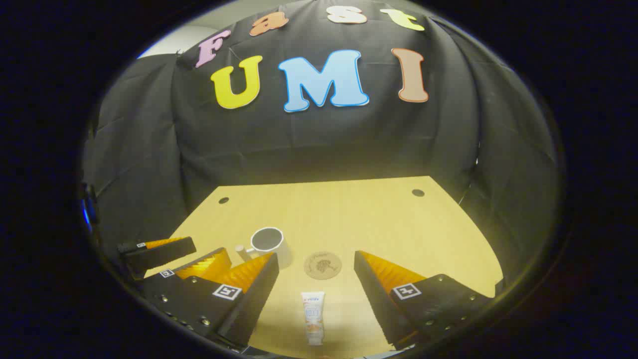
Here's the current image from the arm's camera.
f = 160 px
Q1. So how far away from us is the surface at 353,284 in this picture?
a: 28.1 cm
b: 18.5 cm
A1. a: 28.1 cm

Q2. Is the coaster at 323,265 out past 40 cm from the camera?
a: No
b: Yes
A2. a: No

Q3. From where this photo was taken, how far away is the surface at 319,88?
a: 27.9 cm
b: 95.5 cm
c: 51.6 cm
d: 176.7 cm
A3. c: 51.6 cm

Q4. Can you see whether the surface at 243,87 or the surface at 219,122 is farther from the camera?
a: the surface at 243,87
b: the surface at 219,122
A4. b: the surface at 219,122

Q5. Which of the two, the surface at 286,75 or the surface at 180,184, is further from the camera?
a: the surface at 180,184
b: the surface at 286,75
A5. a: the surface at 180,184

